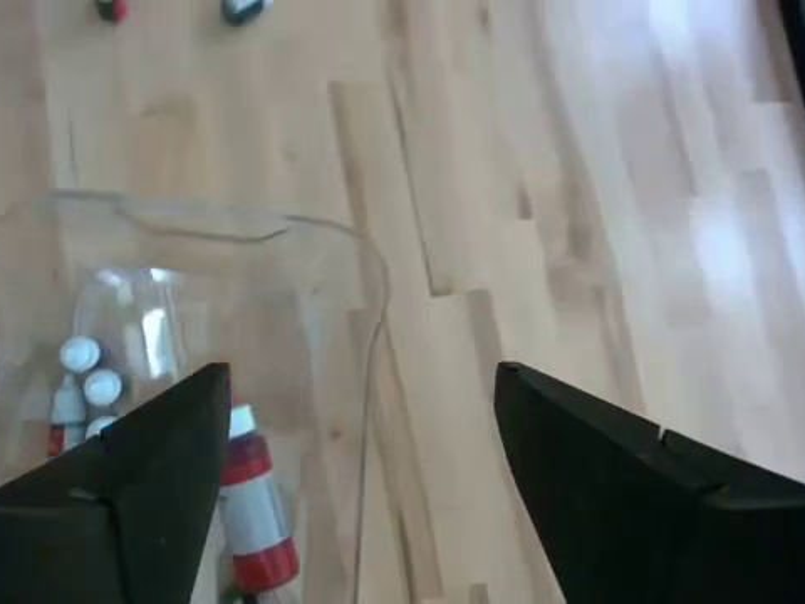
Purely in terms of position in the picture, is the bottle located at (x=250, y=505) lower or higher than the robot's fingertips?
lower

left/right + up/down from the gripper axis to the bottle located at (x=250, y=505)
2.0 in left and 5.8 in down

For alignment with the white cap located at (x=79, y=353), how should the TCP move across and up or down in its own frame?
5.3 in left and 2.6 in down

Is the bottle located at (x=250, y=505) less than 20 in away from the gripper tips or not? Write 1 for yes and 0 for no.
1

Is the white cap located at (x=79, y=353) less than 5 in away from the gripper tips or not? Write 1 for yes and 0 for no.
0

